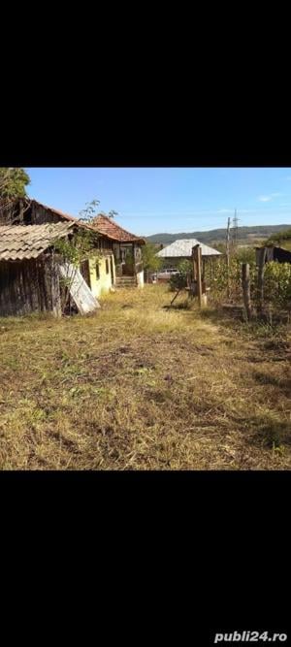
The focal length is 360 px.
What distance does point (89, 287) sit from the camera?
14688 mm

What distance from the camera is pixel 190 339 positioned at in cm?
768

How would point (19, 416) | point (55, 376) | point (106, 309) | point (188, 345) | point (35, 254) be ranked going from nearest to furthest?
1. point (19, 416)
2. point (55, 376)
3. point (188, 345)
4. point (35, 254)
5. point (106, 309)

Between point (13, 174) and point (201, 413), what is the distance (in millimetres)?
14090

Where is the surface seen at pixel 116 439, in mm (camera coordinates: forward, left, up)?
(3736, 301, -1224)

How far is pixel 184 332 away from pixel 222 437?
15.9 ft

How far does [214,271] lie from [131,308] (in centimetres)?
394

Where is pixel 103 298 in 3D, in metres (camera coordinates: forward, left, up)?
(15.71, 1.87, 1.12)

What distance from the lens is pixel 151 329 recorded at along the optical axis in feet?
29.1

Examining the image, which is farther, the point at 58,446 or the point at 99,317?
the point at 99,317

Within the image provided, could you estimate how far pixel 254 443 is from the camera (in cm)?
356

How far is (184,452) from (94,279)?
513 inches

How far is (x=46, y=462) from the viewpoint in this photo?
133 inches

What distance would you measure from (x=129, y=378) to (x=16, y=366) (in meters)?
2.27

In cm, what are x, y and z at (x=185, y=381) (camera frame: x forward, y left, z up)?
(527, -60, -86)

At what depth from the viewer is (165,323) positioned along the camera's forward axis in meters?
9.35

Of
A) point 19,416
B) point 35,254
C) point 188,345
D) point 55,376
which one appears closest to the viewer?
point 19,416

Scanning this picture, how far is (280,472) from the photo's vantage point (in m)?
0.85

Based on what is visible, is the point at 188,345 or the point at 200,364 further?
the point at 188,345

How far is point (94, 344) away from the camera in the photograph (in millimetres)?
7680

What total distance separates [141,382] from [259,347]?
282cm

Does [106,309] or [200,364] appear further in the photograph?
[106,309]

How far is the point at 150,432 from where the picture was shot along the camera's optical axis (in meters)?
3.86
